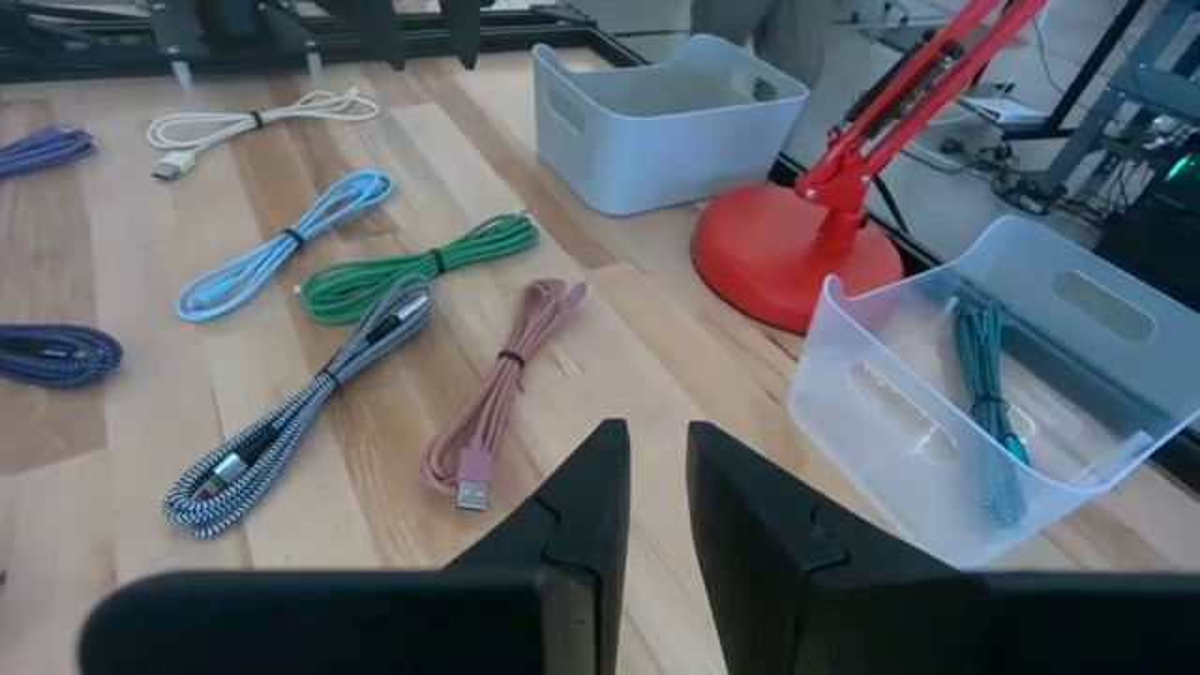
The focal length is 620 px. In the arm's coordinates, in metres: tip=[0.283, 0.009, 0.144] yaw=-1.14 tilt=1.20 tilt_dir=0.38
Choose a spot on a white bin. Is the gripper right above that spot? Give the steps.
White bin: pixel (660, 134)
Spot straight below the gripper: below the picture
Gap right in the picture: about 0.040 m
Gap up in the picture: about 0.333 m
Picture right, in the arm's axes = (cos(yaw), sin(yaw)) = (cos(-1.14), sin(-1.14)) = (0.418, -0.909)
Picture up, in the arm's axes = (-sin(yaw), cos(yaw)) = (0.909, 0.418)
Move = gap right * picture right + gap up * picture up = 0.040 * (0.418, -0.909) + 0.333 * (0.909, 0.418) = (0.319, 0.103) m
Goal = tip + move = (0.283, 0.009) + (0.319, 0.103) = (0.602, 0.112) m
Distance to move = sqrt(0.319^2 + 0.103^2) = 0.335 m
Lined up (within 0.02 m)? 0.335 >= 0.02, so no
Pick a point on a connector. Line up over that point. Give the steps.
Connector: pixel (473, 458)
Spot straight below the gripper: below the picture
Gap right in the picture: about -0.050 m
Gap up in the picture: about 0.099 m
Picture right, in the arm's axes = (cos(yaw), sin(yaw)) = (cos(-1.14), sin(-1.14)) = (0.418, -0.909)
Picture up, in the arm's axes = (-sin(yaw), cos(yaw)) = (0.909, 0.418)
Move = gap right * picture right + gap up * picture up = -0.050 * (0.418, -0.909) + 0.099 * (0.909, 0.418) = (0.069, 0.087) m
Goal = tip + move = (0.283, 0.009) + (0.069, 0.087) = (0.352, 0.096) m
Distance to move = sqrt(0.069^2 + 0.087^2) = 0.111 m
Lined up before the move (within 0.02 m)? 0.111 >= 0.02, so no
